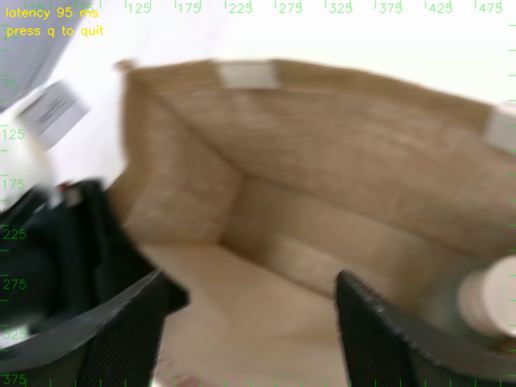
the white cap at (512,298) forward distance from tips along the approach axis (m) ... 0.035
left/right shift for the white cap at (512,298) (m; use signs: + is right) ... +0.151
